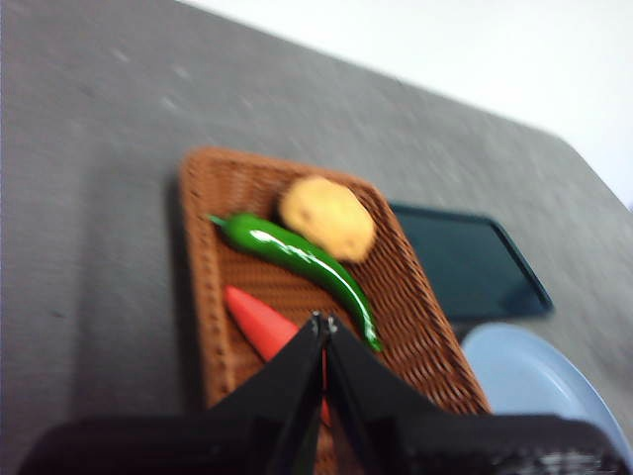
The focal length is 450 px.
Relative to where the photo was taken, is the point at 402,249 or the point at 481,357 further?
the point at 481,357

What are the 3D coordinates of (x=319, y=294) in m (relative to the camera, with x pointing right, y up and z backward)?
(-0.003, -0.047, -0.377)

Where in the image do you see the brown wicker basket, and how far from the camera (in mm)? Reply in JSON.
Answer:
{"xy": [199, 257], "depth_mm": 280}

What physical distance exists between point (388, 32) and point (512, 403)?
0.605 m

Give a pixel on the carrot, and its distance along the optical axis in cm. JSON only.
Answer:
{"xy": [259, 321], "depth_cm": 30.6}

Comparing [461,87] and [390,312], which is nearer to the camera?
[390,312]

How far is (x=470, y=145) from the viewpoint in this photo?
0.784 metres

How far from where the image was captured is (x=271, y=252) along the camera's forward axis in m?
0.355

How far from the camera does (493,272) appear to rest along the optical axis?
0.546 metres

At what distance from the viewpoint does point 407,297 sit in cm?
37.4

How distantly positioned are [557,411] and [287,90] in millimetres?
490

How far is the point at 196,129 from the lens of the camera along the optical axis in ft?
1.514

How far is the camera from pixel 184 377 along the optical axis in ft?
0.955

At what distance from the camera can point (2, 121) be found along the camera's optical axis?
1.166 ft

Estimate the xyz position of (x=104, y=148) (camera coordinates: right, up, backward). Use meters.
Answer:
(-0.188, 0.076, -0.387)

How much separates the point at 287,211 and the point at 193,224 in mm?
91

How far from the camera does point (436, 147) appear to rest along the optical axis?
2.339ft

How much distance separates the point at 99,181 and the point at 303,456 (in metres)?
0.332

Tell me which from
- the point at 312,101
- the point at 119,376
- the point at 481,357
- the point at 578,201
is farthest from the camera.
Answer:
the point at 578,201
